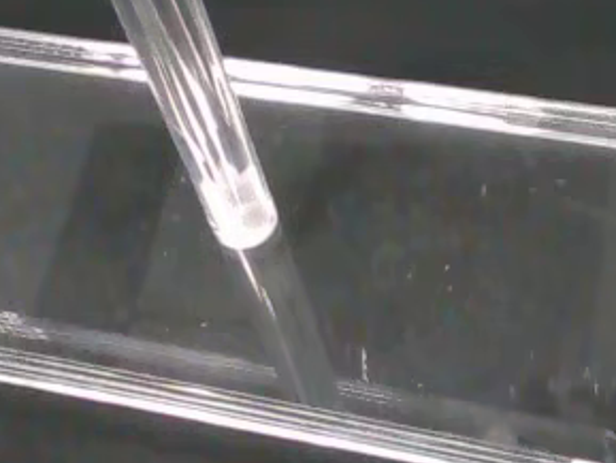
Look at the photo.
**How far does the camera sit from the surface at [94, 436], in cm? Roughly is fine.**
30

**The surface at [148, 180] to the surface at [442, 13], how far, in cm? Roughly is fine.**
9

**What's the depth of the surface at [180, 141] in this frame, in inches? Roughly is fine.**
11

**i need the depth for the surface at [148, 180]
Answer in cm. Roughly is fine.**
33

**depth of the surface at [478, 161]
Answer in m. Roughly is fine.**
0.32

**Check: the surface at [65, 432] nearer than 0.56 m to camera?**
yes

